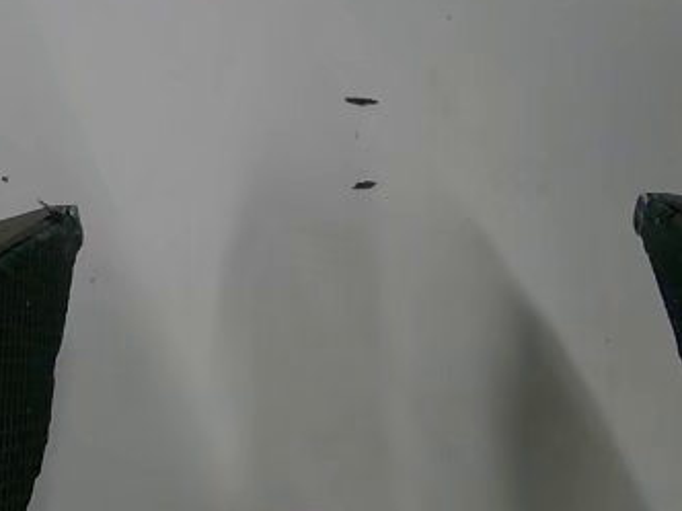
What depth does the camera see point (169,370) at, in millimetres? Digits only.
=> 127
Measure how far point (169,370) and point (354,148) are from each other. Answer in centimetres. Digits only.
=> 5.1
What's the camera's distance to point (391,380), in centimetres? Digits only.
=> 12.3
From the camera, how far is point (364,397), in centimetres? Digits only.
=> 12.2
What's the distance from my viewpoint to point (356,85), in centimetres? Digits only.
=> 15.5
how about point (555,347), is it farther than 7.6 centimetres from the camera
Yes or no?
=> Yes.
